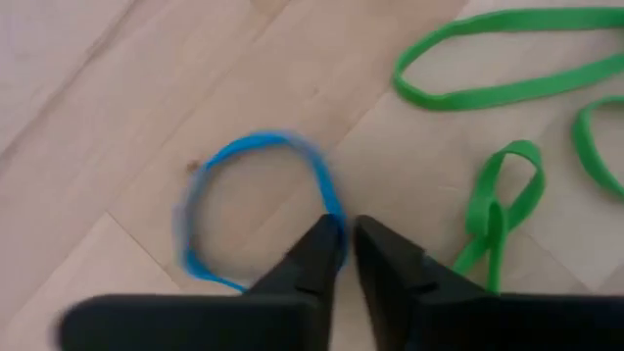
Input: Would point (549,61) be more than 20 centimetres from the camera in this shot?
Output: No.
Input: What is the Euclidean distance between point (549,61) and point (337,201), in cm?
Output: I get 8 centimetres.
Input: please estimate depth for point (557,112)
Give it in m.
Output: I'd say 0.10 metres.
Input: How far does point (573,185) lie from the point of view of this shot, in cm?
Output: I'd say 10 centimetres.
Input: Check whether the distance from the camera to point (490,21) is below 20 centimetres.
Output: Yes.
